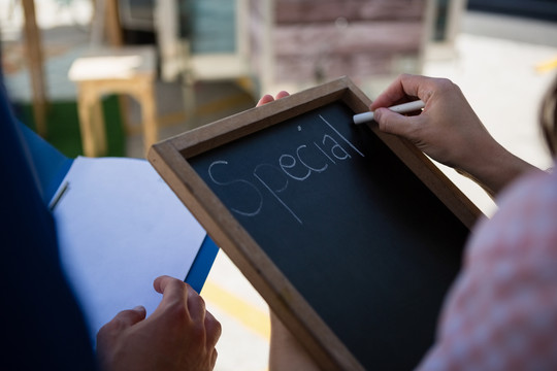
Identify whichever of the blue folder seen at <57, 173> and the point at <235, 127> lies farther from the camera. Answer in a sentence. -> The farther one is the blue folder seen at <57, 173>.
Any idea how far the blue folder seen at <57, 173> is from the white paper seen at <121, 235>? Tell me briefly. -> Close to 11.6 cm.
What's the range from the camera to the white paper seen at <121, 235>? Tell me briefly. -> Close to 98.4 cm.
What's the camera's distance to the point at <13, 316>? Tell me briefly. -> About 62.5 cm from the camera.
